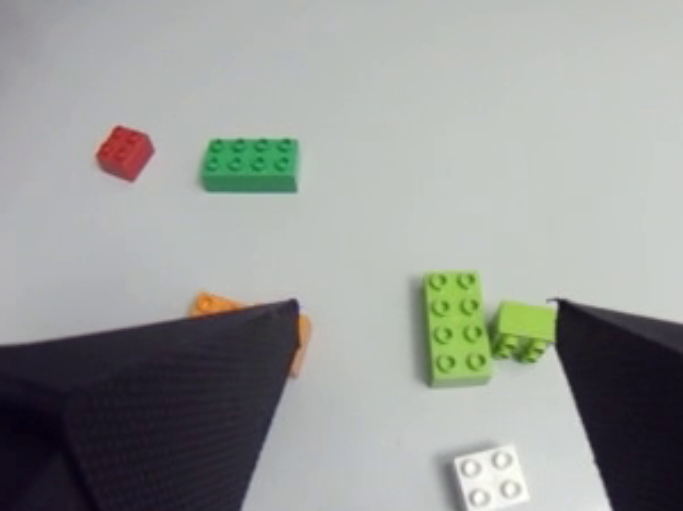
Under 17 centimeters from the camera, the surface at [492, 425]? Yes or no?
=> No
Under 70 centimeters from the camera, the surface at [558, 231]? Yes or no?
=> Yes
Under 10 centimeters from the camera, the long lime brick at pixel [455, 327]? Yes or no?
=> No
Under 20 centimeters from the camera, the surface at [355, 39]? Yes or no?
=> No
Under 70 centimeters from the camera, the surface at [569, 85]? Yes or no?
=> Yes
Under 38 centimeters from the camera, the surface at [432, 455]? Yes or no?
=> Yes
